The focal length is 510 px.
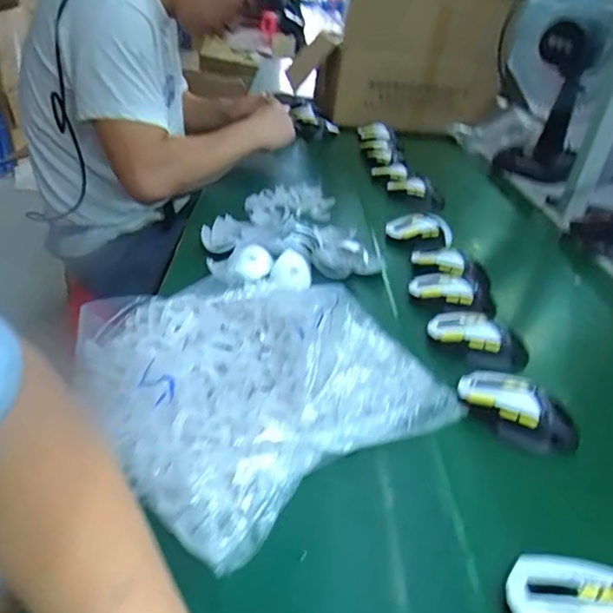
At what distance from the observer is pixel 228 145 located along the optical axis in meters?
0.900

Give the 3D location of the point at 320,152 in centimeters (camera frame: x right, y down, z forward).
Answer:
(3.6, -38.9, 128.9)

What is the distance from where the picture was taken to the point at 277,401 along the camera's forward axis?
458mm

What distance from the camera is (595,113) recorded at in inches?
49.68

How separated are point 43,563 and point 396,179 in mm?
932

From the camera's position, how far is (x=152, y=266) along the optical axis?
3.440 feet

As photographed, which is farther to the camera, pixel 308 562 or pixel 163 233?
pixel 163 233

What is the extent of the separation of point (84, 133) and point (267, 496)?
0.771 m

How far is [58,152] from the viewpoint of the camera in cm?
93.0

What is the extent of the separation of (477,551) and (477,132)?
1.311 meters

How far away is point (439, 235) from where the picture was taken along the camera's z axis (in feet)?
2.804

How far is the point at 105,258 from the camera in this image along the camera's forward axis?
1.091 m

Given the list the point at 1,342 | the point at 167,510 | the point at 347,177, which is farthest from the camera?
the point at 347,177

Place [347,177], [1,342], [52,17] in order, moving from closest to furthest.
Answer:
[1,342] < [52,17] < [347,177]

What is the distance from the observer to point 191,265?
0.729 meters

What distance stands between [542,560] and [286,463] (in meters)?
0.200

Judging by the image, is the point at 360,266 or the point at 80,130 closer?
the point at 360,266

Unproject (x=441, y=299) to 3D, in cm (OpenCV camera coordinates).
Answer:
(17.6, -1.0, 66.6)

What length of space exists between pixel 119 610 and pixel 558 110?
1.493m

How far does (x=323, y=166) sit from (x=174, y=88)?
0.377 meters

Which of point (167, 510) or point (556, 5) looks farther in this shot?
point (556, 5)

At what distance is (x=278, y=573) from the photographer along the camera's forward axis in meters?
0.366

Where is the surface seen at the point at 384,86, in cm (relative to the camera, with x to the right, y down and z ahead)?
(21.9, -62.1, 143.9)
